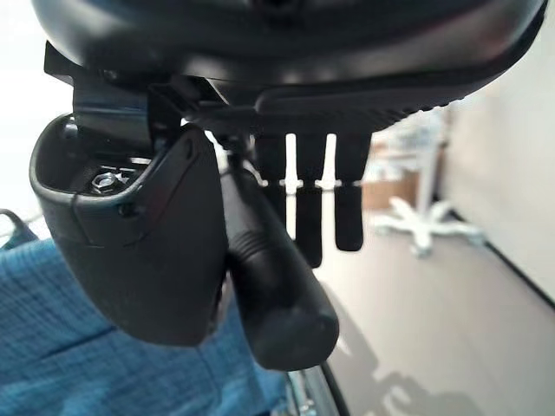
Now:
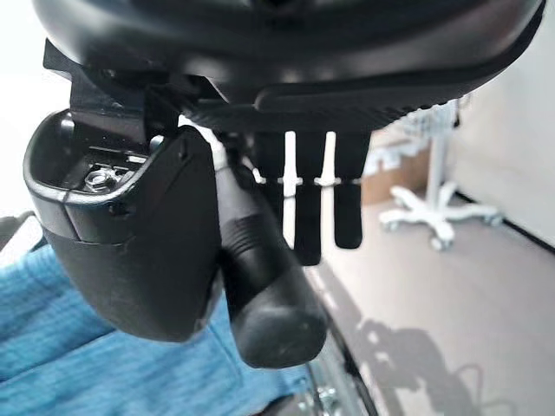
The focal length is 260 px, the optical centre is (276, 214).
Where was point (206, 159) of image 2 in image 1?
on the gripper
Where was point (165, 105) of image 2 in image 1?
on the gripper
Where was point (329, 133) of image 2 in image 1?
on the gripper
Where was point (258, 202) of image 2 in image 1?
on the gripper
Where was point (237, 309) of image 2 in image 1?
on the gripper
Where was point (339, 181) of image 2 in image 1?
moved
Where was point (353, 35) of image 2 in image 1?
on the gripper
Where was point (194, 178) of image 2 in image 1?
on the gripper
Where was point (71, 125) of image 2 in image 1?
on the gripper
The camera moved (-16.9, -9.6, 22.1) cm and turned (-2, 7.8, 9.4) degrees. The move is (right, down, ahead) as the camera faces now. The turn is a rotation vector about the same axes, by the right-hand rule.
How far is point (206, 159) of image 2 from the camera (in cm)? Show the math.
Match in image 1: it moves with the camera, so can't triangulate
Depth: about 7.4 cm
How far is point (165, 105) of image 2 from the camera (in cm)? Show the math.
Match in image 1: it moves with the camera, so can't triangulate
Depth: about 6.3 cm
